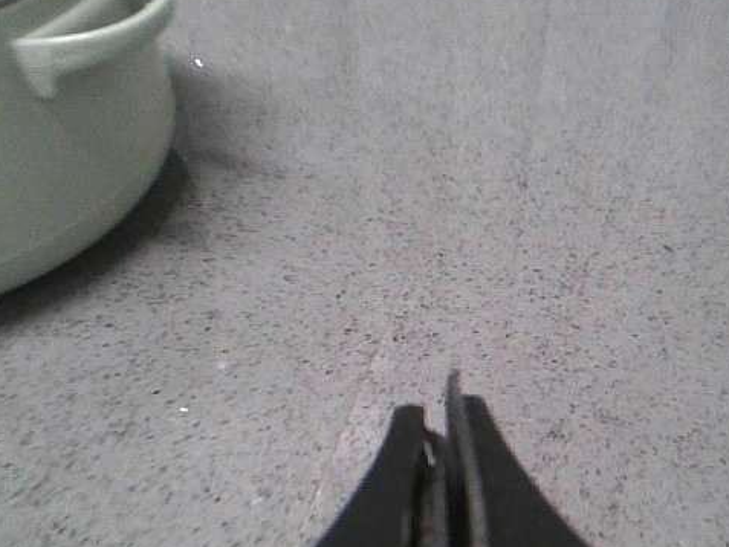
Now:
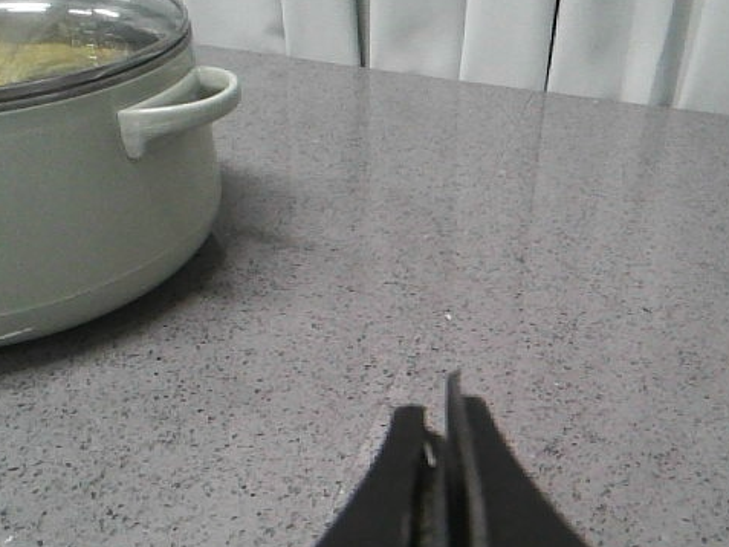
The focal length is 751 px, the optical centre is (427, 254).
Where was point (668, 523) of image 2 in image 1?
[688, 525]
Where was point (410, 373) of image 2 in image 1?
[396, 338]
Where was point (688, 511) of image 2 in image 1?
[711, 508]
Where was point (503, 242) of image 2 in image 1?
[505, 160]
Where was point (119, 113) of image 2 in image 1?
[20, 44]
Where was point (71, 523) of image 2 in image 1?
[12, 539]
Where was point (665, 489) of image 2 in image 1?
[685, 482]
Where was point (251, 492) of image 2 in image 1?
[216, 496]
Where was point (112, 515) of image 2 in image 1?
[58, 529]
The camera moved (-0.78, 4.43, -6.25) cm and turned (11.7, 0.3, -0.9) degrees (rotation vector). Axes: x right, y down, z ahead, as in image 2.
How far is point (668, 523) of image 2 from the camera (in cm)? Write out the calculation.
Match in image 1: (688, 525)
Lens distortion: small
Without the rotation = (688, 525) rotated by (-11.7, -0.3, 0.9) degrees = (705, 719)
Disparity in y = 719 - 523 = 196 px
Pixels from centre = 719 - 254 = 465 px
Depth = (focal length * move down - pixels from centre * move ahead) / disparity = (751 * 4.43 - 465 * (-6.25)) / 196 = (3326.93 - (-2906.25)) / 196 = 6233.18 / 196 = 31.8 cm
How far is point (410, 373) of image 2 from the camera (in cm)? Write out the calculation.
Match in image 1: (396, 338)
Lens distortion: small
Without the rotation = (396, 338) rotated by (-11.7, -0.3, 0.9) degrees = (388, 499)
Disparity in y = 499 - 373 = 126 px
Pixels from centre = 499 - 254 = 245 px
Depth = (focal length * move down - pixels from centre * move ahead) / disparity = (751 * 4.43 - 245 * (-6.25)) / 126 = (3326.93 - (-1531.25)) / 126 = 4858.18 / 126 = 38.6 cm
